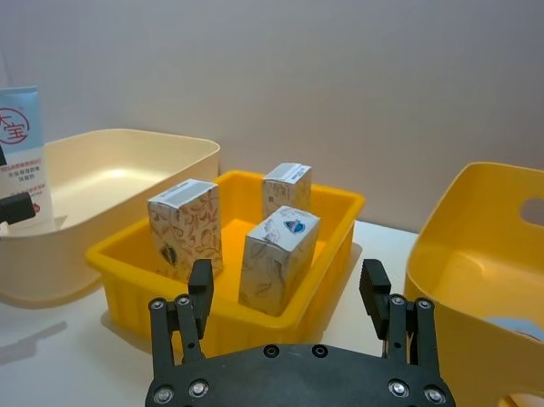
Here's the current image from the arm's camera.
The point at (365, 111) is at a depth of 45.8 cm.
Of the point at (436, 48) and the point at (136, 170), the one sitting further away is the point at (136, 170).
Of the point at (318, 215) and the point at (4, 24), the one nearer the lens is the point at (318, 215).
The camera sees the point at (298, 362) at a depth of 11.7 cm.
